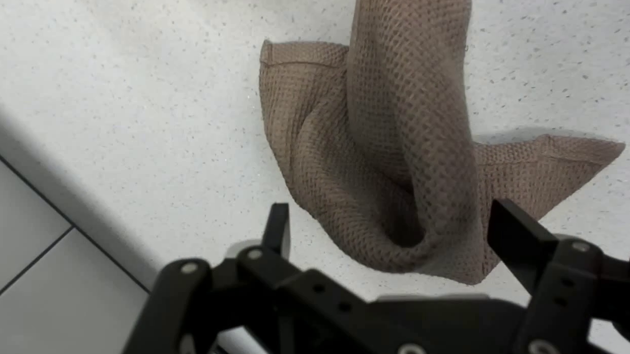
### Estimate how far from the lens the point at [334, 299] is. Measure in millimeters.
87 mm

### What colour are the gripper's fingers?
The gripper's fingers are black.

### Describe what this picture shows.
A crumpled brown textured cloth lies on a speckled white surface between the black fingers of a gripper, with pale tiles visible in the lower left corner.

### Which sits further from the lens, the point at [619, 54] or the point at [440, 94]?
The point at [619, 54]

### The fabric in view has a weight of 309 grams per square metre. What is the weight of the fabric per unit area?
309 grams per square metre

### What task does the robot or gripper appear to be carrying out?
It seems to be handling a piece of cloth, perhaps to pick it up or fold it.

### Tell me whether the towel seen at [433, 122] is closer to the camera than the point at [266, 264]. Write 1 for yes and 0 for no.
0

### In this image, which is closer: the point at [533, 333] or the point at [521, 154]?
The point at [533, 333]

